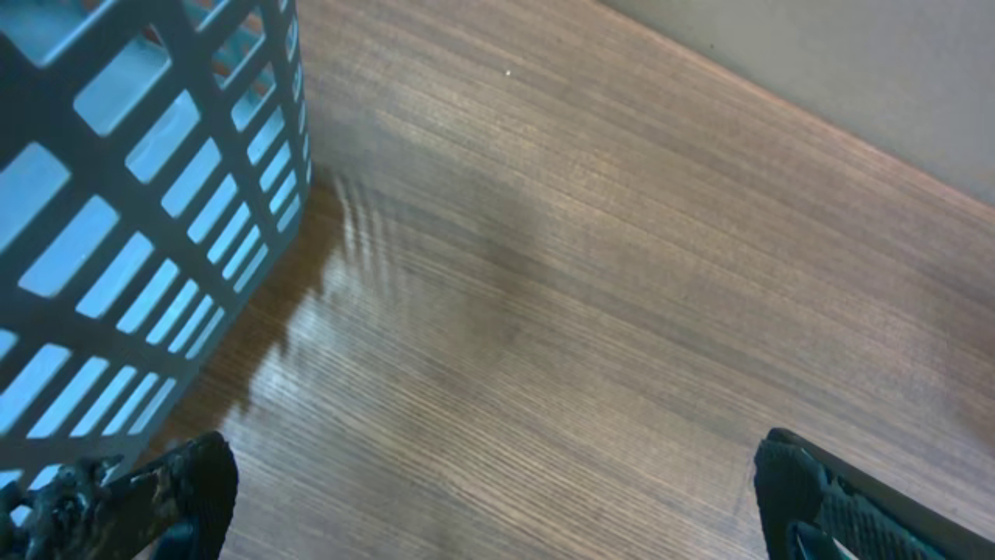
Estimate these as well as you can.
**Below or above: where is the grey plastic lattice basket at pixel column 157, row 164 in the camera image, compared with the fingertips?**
The grey plastic lattice basket at pixel column 157, row 164 appears above the fingertips in the camera image.

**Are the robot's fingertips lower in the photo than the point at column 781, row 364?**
Yes.

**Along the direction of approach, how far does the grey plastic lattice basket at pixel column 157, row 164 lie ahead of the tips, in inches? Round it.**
3 in from the fingertips.

